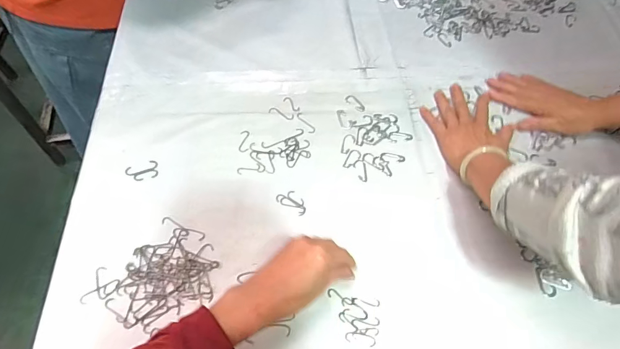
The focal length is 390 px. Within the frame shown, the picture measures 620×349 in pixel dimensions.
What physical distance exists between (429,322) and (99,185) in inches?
18.02

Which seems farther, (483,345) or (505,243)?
(505,243)

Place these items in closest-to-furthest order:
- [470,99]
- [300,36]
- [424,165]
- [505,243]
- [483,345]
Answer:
1. [483,345]
2. [505,243]
3. [424,165]
4. [470,99]
5. [300,36]

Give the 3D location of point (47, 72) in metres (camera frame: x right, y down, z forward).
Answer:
(-0.539, -0.210, 0.797)

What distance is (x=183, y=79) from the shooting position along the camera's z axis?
2.065ft

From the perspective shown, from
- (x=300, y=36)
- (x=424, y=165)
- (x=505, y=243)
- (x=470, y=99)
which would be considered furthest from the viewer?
(x=300, y=36)

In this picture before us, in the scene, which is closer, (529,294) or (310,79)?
(529,294)

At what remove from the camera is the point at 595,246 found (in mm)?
297

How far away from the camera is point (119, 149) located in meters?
0.553

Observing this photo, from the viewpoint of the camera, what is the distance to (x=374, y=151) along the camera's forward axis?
56.5 cm

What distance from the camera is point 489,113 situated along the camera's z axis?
1.987ft

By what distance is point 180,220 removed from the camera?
0.505 metres

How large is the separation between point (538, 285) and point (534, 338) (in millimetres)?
62

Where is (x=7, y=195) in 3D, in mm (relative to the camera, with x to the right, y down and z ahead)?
(-1195, 84, 1532)

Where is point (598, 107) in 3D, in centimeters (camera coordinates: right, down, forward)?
(40.6, -9.5, 54.8)

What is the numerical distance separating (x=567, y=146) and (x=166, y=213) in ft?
1.891

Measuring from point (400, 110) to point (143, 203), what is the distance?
15.58 inches

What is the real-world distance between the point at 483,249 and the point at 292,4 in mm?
540

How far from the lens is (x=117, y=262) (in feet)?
1.553

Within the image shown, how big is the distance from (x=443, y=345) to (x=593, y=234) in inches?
8.65

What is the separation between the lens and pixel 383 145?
0.571m

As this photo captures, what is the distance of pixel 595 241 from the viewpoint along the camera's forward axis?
297 mm

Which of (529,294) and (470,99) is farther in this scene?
(470,99)
